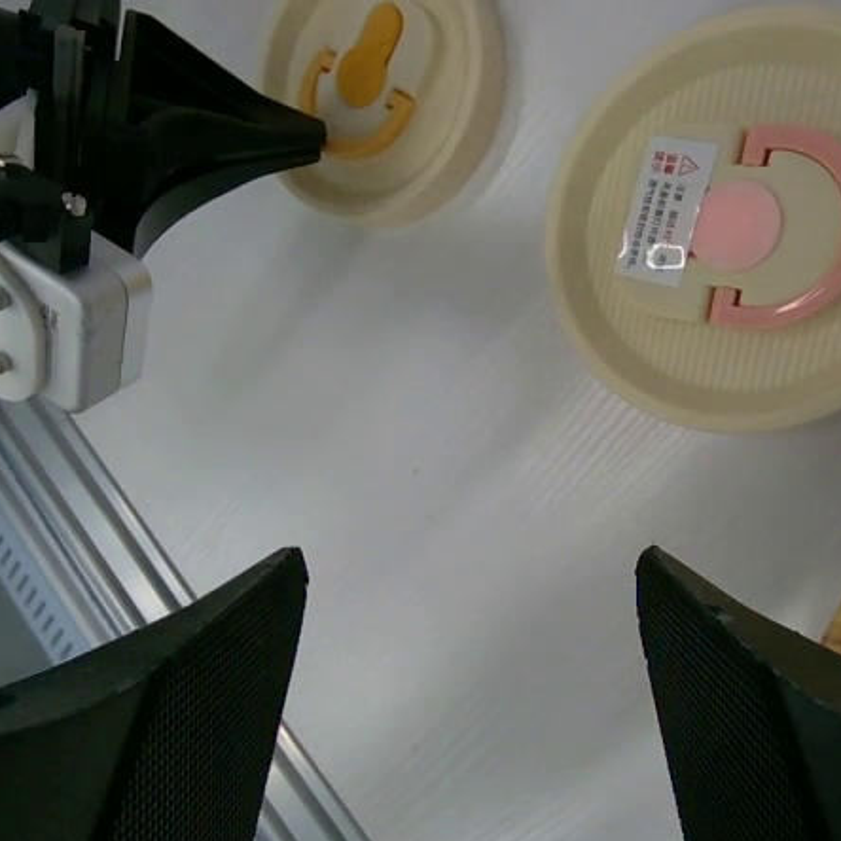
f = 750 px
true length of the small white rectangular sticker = 3.9 centimeters
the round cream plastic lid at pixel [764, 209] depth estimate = 19.8 centimeters
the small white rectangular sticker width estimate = 1.8 centimeters
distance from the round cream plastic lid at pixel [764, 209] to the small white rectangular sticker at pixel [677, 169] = 2.7 centimeters
